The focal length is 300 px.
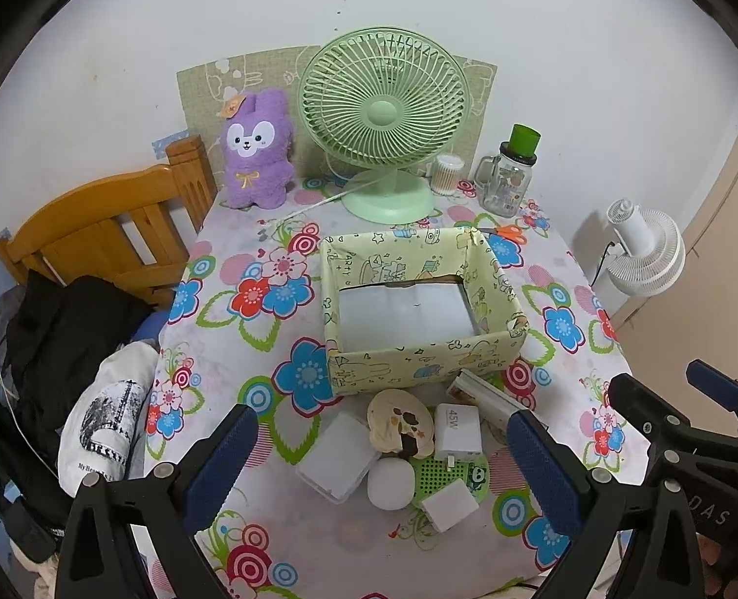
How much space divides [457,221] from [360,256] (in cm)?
25.8

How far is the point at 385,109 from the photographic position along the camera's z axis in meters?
0.301

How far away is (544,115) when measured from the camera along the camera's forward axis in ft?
1.590

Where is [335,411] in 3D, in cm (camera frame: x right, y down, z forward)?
(-3.8, 12.1, 30.8)

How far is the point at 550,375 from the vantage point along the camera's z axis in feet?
1.110

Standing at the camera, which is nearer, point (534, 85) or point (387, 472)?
point (387, 472)

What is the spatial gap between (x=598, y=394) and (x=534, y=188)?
21.40 inches

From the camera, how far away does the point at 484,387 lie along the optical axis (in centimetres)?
28.8

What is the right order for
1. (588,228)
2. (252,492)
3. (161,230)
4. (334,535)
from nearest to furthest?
(334,535)
(252,492)
(161,230)
(588,228)

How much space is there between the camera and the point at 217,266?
0.430 m

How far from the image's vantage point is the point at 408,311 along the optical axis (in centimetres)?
38.4

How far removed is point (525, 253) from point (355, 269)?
319 mm

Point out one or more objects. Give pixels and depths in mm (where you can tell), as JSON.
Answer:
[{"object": "cotton-swab tub", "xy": [448, 173], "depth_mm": 530}, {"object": "green desk fan", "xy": [384, 121], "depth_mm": 316}, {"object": "white square case", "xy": [336, 462], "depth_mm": 252}, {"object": "wooden headboard", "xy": [108, 225]}, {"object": "empty yellow cartoon-print box", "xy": [421, 358], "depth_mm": 260}, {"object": "purple plush", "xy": [256, 151], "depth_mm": 439}]

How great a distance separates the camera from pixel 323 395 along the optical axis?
319mm

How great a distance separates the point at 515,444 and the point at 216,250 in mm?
494

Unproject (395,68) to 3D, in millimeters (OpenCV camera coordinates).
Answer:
(26, -261, 263)

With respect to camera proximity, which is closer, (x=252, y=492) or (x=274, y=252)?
(x=252, y=492)

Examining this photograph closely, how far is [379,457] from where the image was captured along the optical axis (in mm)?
265
